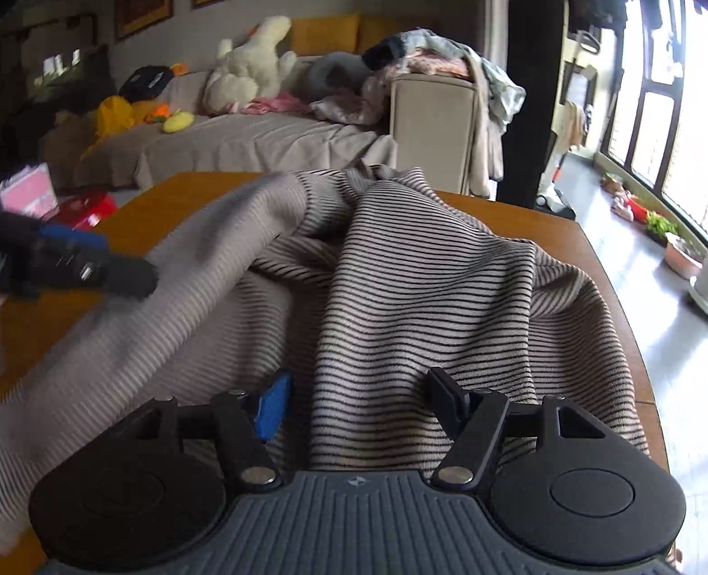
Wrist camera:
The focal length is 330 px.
farther one between the spot at (142,87) and the spot at (223,413): The spot at (142,87).
distance camera to the spot at (361,388): 6 inches.
the spot at (280,336) range from camera: 7 inches.
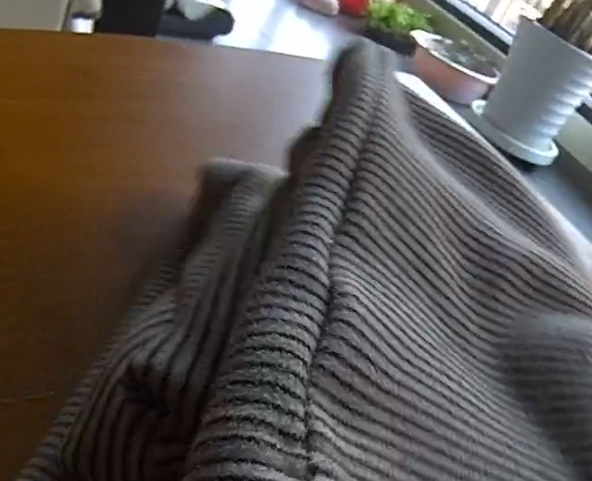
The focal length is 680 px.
farther one between the spot at (517,61) and the spot at (463,209): The spot at (517,61).
distance camera to the spot at (226,22): 79 inches.
the spot at (252,102) range from camera: 16 inches.
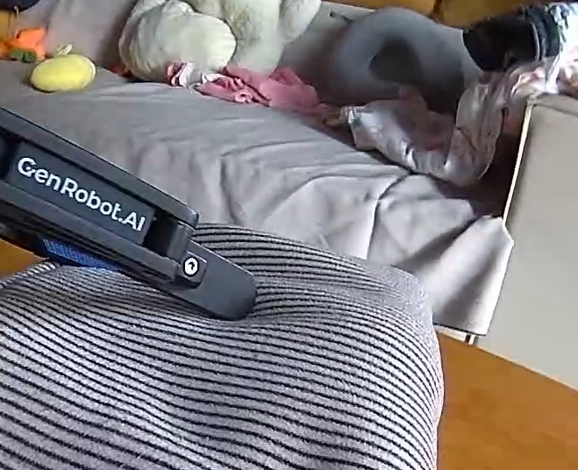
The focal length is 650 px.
farther one between the spot at (549,328) and the spot at (75,277): The spot at (549,328).
distance camera to the spot at (202,457): 6 inches.
the spot at (85,17) range from camera: 76 inches.
